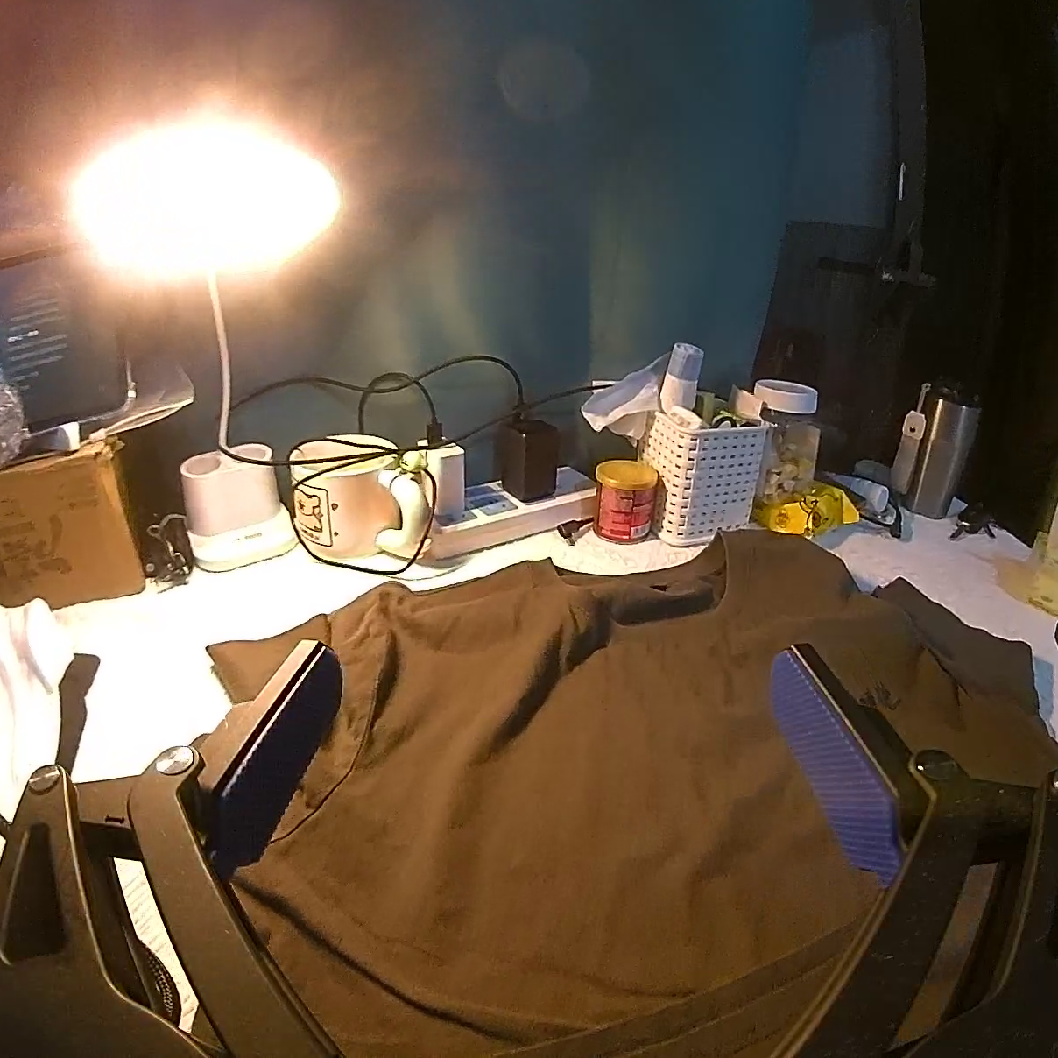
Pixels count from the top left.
[request] Compared with the mug, does the lit lamp need the focus ring turned more toward infinity?
[reply] No
[request] If the mug and the lit lamp were slid sideways until both sat on one line of sight from the camera, which would be hidden behind the other, the lit lamp or the mug?
[reply] The mug
[request] From the middle of the image, which direction, left or right, should a sideways sweep go so that it meets the mug on its way to the border?
[reply] Left
